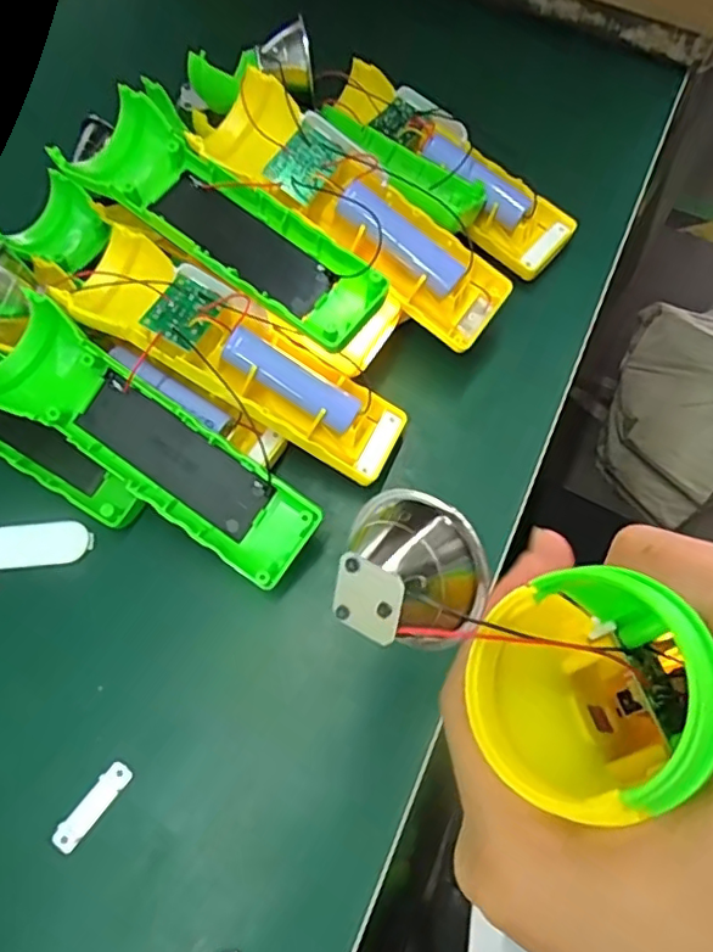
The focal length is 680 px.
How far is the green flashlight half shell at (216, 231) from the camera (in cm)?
30.6
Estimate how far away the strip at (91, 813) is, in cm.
27.3
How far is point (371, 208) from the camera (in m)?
0.303
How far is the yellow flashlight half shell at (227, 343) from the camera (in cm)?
30.9
